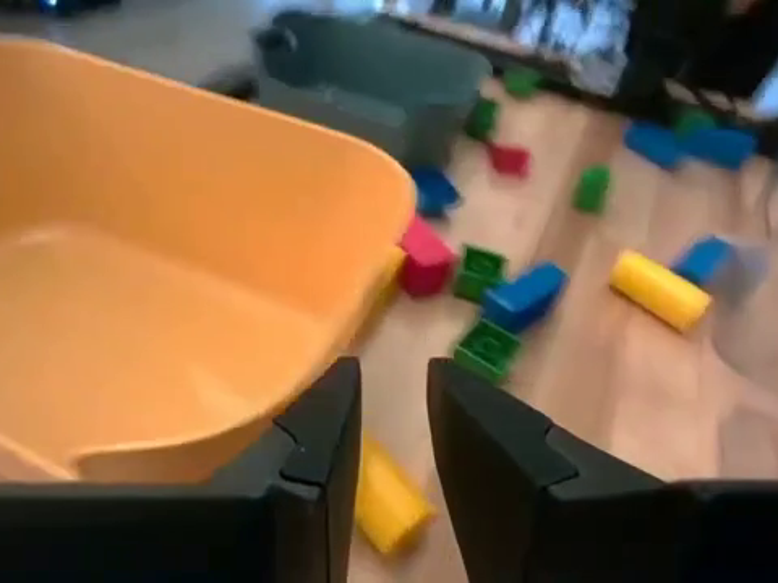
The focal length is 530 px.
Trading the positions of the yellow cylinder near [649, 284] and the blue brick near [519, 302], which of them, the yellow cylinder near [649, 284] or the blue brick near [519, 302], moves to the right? The blue brick.
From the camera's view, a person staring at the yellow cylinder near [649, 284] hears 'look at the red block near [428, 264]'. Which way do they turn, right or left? Left.
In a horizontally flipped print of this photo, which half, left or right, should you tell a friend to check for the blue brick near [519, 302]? Left.
